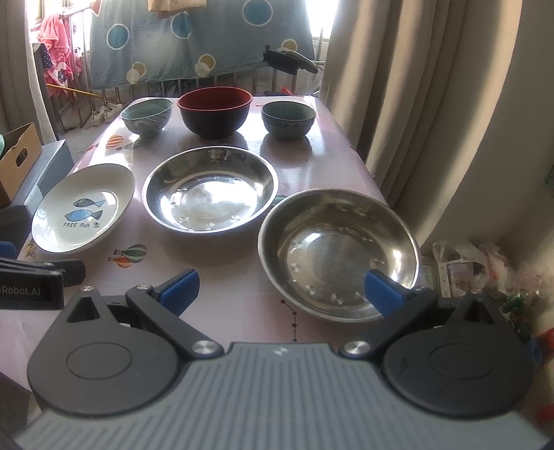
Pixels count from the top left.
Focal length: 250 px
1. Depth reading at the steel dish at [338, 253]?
32.8 centimetres
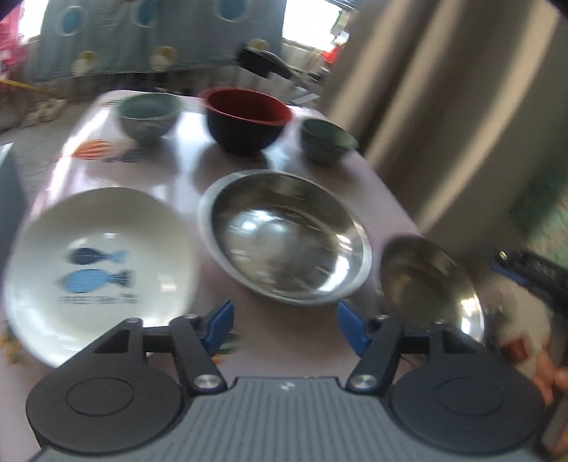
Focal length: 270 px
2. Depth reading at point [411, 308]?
31.0 centimetres
